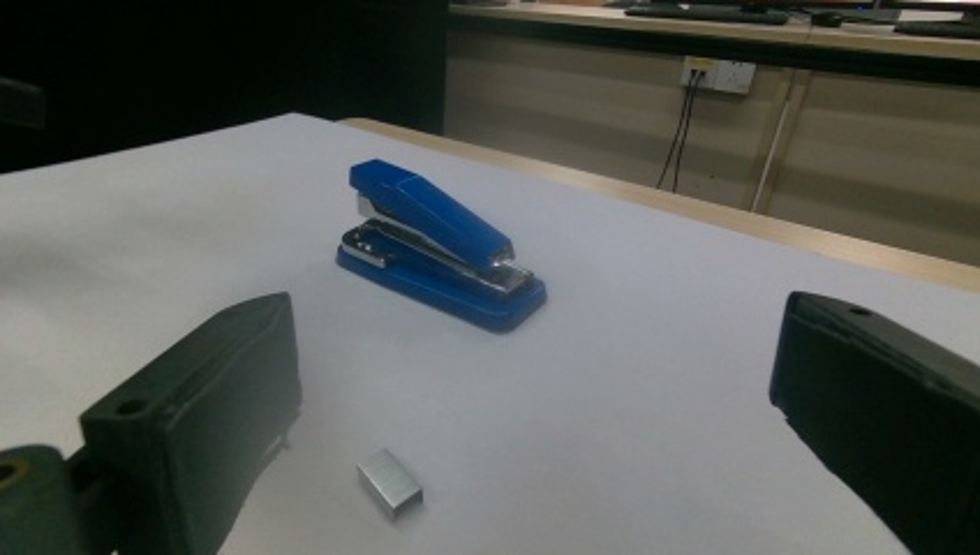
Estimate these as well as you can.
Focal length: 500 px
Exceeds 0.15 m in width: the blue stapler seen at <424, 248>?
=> No.
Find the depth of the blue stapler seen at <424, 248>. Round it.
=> 12 in.
